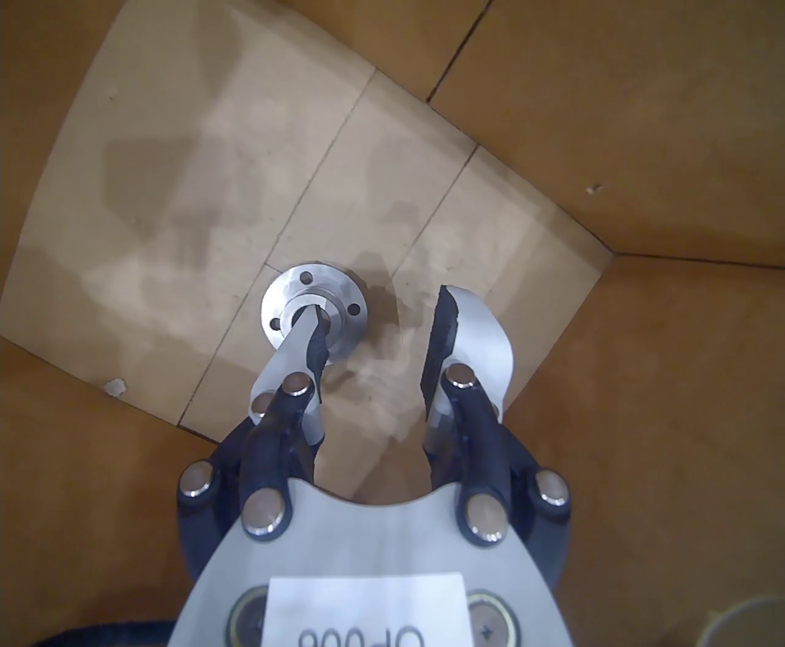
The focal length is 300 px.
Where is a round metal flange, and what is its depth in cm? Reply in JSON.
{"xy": [311, 283], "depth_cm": 15.2}
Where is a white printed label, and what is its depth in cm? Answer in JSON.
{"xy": [415, 609], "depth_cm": 4.9}
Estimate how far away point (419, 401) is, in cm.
18.1
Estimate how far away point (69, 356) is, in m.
0.148
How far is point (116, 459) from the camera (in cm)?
12.9
